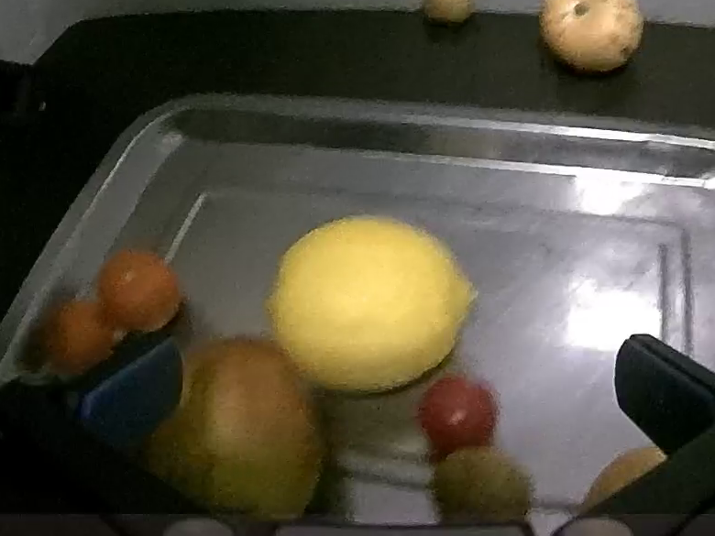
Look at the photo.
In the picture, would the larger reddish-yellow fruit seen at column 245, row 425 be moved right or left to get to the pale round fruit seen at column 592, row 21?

Right

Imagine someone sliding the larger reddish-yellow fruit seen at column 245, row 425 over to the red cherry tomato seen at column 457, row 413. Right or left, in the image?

Right

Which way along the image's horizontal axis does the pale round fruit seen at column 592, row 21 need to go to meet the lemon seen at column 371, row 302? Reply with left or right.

Left

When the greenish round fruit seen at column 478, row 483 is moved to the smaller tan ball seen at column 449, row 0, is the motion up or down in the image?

Up

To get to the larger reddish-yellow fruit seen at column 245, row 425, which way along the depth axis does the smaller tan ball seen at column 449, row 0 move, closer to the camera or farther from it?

Closer

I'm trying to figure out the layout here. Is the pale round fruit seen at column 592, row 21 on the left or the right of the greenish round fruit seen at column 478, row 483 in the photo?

Right

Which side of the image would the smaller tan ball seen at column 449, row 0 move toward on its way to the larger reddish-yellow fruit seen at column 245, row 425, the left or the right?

Left

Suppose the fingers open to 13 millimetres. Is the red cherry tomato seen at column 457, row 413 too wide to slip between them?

Yes

